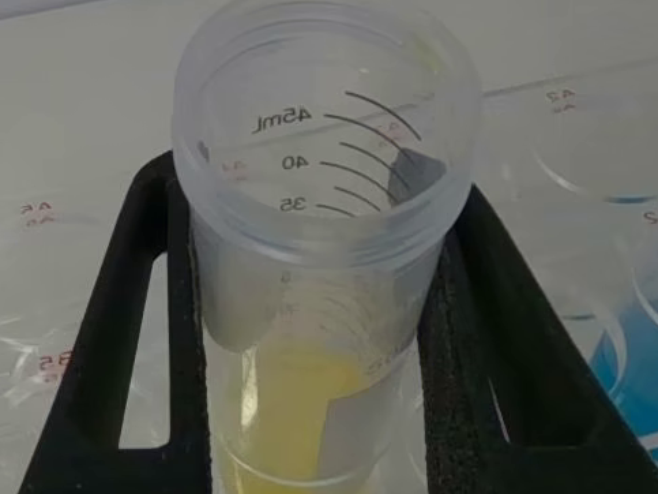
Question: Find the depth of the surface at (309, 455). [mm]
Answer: 132 mm

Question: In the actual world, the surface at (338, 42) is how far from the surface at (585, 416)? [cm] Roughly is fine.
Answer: 6 cm

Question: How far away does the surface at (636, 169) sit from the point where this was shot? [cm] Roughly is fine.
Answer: 28 cm

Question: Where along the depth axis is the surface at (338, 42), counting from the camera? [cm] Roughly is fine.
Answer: 12 cm

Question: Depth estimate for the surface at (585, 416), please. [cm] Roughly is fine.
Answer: 9 cm

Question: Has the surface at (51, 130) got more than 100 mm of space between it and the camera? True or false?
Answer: true

